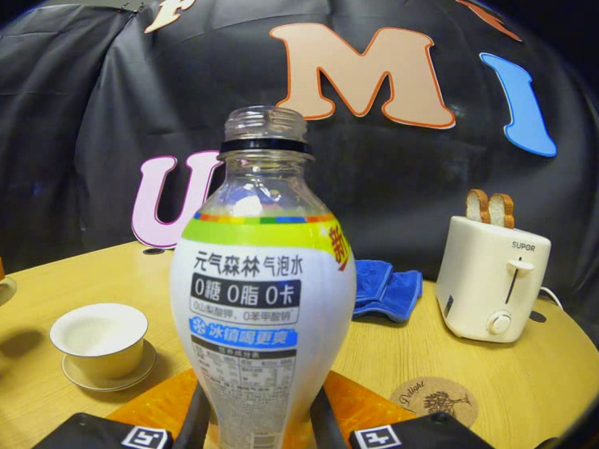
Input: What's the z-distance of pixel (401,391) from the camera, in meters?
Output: Around 0.186 meters
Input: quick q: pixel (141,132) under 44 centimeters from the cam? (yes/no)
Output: No
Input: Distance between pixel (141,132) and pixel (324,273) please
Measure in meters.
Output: Around 0.728 meters
